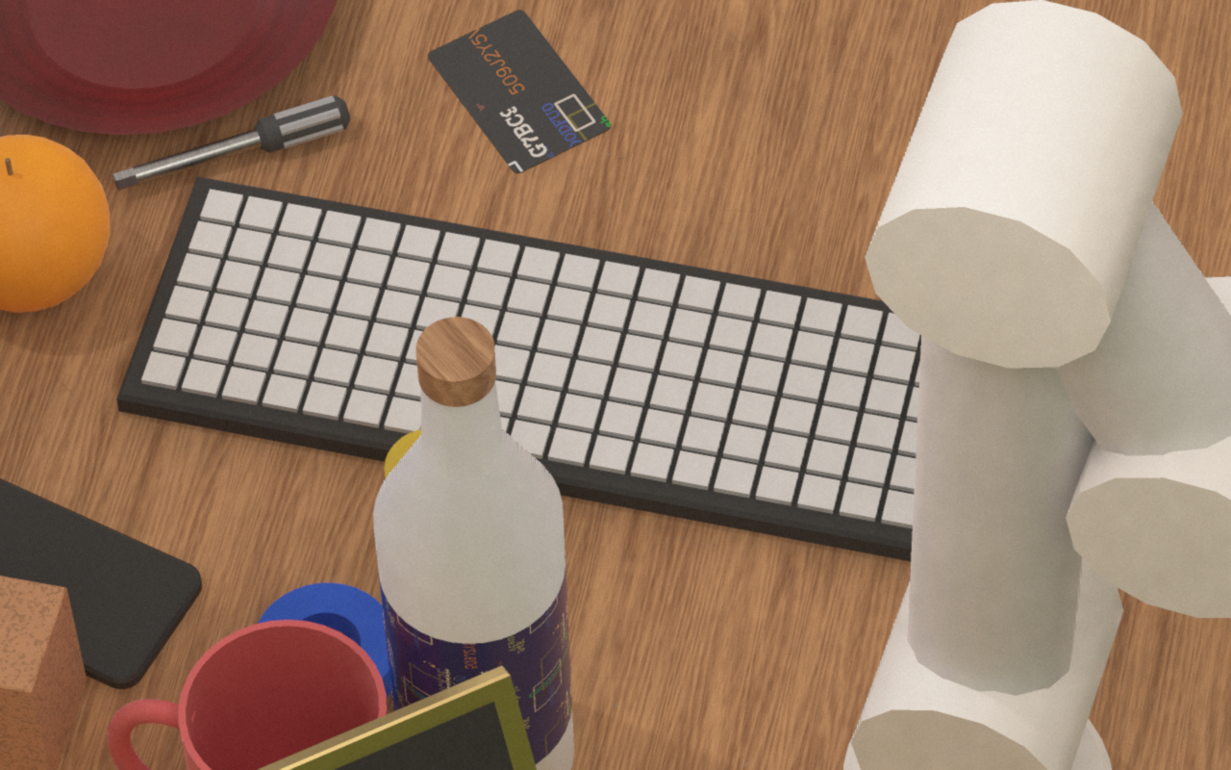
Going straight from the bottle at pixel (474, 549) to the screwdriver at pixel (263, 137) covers 42 cm.
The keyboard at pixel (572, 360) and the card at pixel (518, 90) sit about 17 cm from each other.
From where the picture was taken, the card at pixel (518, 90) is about 218 cm away.
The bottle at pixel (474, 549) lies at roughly 179 cm from the camera.
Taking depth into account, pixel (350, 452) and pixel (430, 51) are 24 cm apart.
